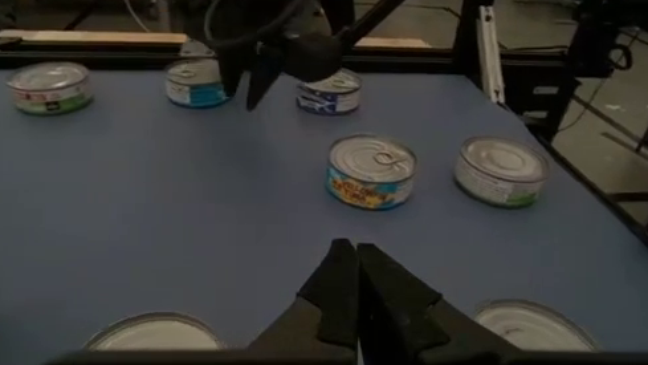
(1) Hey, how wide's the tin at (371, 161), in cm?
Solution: about 7.6 cm
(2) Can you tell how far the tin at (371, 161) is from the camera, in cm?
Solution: about 39.8 cm
